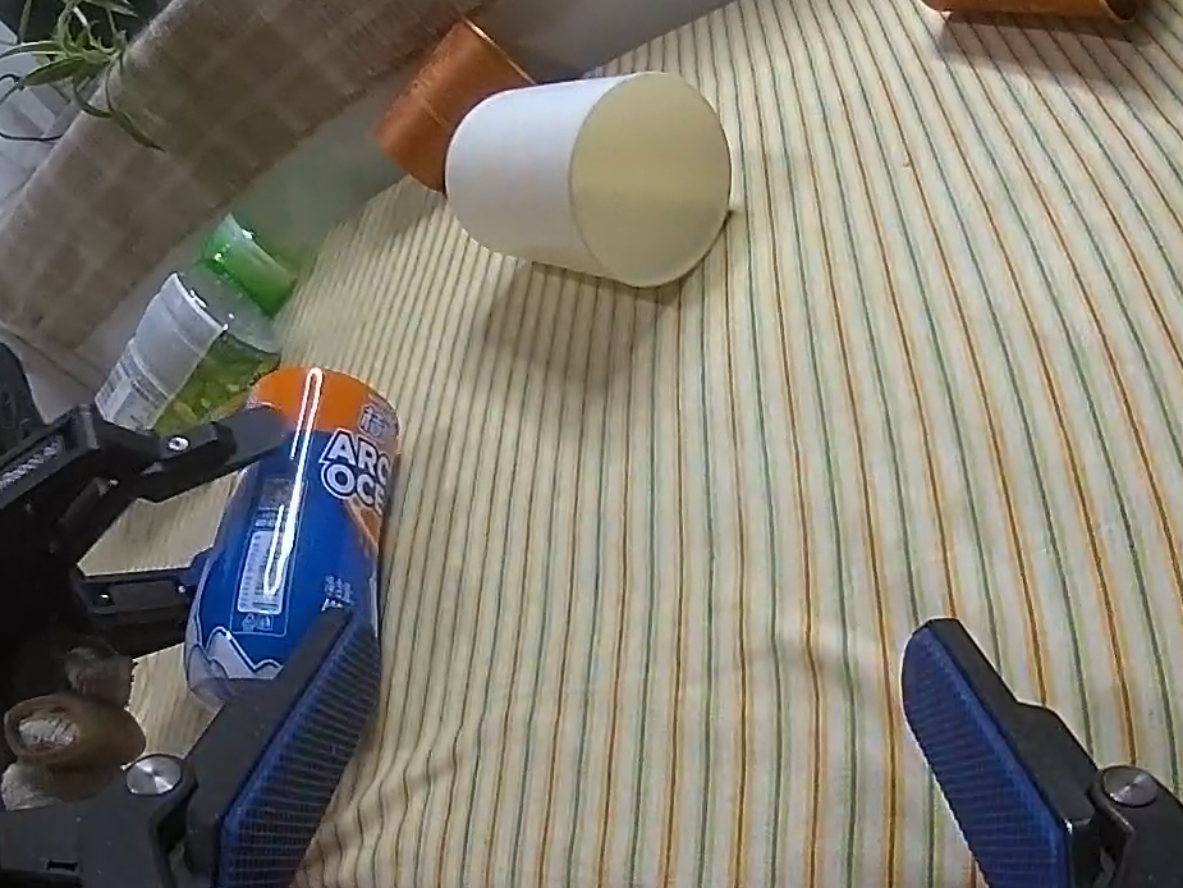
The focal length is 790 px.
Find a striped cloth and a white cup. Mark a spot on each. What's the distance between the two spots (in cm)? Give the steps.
Striped cloth: at (1077, 342), depth ≈ 18.4 cm
White cup: at (579, 174), depth ≈ 23.7 cm
Offset in the image plane ≈ 14.4 cm
Depth offset = 23.7 − 18.4 = 5.3 cm
Total distance = √(offset in the image plane² + depth offset²) = √(14.4² + 5.3²) = 15.3 cm
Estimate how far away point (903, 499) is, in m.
0.191
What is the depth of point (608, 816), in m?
0.184
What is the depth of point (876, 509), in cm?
19.3
